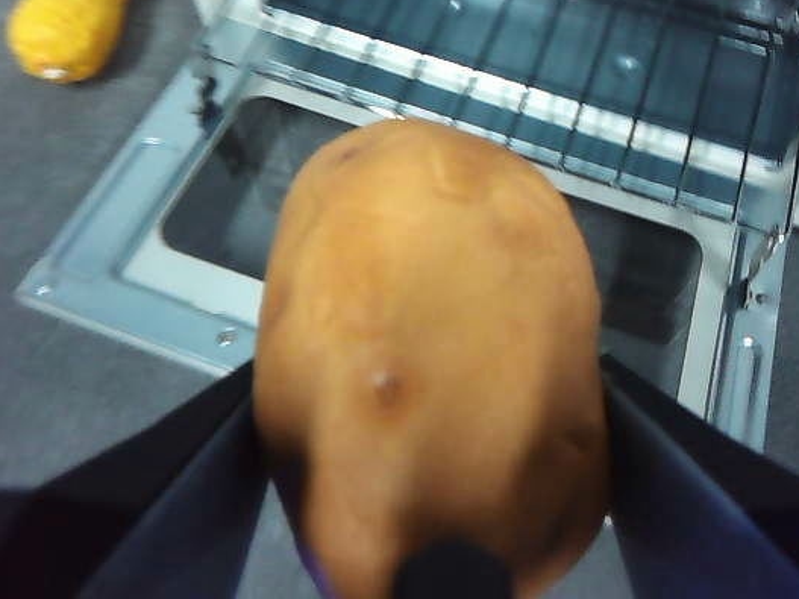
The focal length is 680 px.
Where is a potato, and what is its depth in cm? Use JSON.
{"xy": [432, 355], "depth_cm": 8.5}
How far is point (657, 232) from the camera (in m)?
0.348
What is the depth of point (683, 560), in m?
0.093
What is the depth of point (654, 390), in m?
0.113
